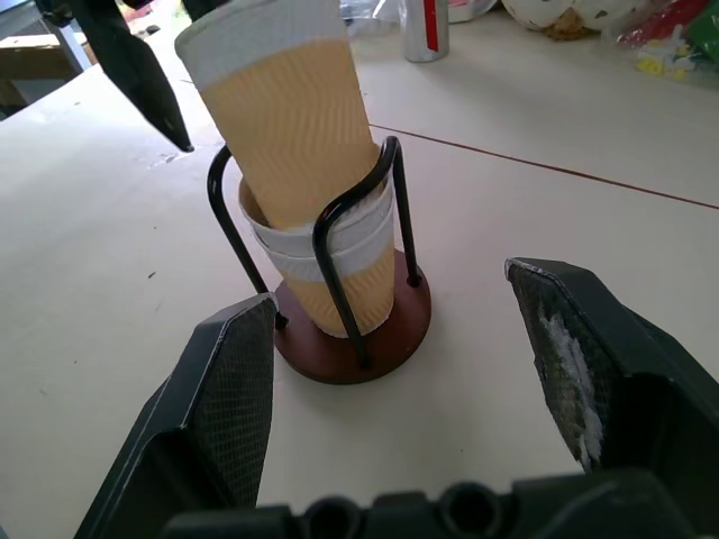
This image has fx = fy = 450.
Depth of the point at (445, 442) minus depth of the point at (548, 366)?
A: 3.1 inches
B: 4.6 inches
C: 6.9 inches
B: 4.6 inches

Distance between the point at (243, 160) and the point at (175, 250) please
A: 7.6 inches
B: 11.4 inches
A: 7.6 inches

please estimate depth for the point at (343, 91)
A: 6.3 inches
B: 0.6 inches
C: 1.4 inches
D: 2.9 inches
A: 6.3 inches

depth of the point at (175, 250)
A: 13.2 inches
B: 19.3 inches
A: 13.2 inches

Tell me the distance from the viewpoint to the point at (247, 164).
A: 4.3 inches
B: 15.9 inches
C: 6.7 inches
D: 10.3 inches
C: 6.7 inches

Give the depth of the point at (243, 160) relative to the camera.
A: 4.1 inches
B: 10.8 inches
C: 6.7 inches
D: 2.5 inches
C: 6.7 inches

